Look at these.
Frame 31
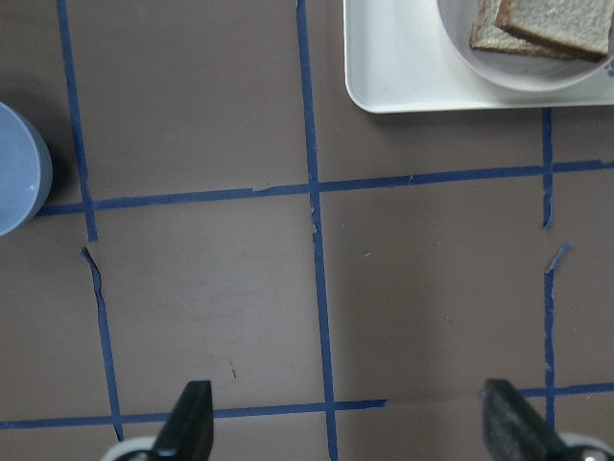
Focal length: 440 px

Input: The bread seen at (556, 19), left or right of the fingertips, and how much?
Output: 8.2 inches right
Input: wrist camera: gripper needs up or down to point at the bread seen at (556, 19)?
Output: Up
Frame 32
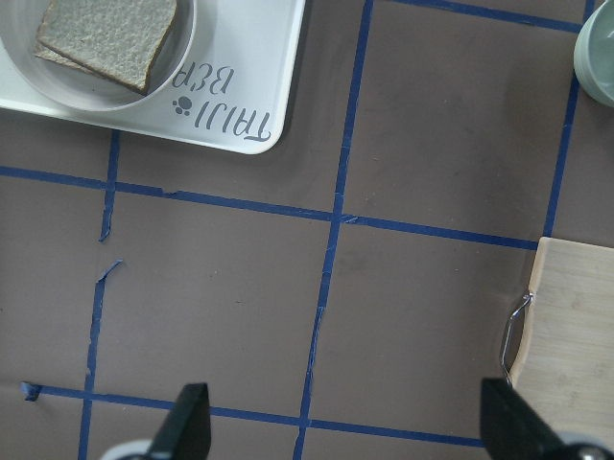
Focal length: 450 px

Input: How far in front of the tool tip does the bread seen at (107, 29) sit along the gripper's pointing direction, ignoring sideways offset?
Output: Roughly 11.4 inches
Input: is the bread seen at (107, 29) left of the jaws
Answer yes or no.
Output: Yes
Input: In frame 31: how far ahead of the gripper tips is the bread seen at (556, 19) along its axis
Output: Roughly 10.5 inches
